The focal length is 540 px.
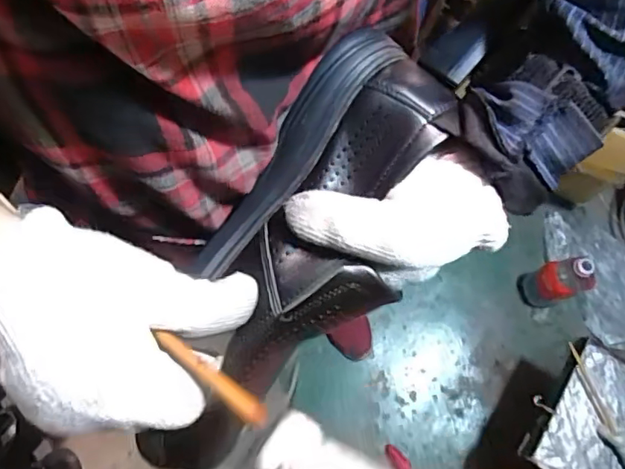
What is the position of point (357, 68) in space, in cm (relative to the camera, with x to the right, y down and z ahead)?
(2.5, -9.4, 29.3)

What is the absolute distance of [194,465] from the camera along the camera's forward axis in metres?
0.311

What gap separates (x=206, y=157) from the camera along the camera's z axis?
0.264m

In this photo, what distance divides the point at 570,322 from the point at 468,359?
255mm

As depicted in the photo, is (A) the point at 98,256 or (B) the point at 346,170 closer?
(A) the point at 98,256

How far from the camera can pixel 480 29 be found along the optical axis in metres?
0.300

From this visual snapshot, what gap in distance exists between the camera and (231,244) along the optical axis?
11.76 inches

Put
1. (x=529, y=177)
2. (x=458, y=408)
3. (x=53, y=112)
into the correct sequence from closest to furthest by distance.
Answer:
(x=53, y=112), (x=529, y=177), (x=458, y=408)

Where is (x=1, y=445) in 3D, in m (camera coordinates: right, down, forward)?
(-0.585, 0.390, 1.051)

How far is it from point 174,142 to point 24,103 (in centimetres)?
6.5

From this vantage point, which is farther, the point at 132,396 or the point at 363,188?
the point at 363,188

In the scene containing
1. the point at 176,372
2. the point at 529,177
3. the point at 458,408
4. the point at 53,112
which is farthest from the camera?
the point at 458,408

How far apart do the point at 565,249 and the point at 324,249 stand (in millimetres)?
1172

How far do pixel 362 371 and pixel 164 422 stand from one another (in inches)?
40.62

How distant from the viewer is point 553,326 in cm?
123.6

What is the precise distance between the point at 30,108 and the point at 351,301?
176 mm

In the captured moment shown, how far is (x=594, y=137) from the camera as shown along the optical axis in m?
0.271

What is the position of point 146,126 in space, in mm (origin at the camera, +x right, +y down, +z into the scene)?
(-75, -49, 235)

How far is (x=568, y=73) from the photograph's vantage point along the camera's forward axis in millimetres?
267

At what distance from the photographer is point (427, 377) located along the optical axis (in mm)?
1227

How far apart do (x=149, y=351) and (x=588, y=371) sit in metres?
0.904

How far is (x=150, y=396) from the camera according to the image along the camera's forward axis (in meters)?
0.238
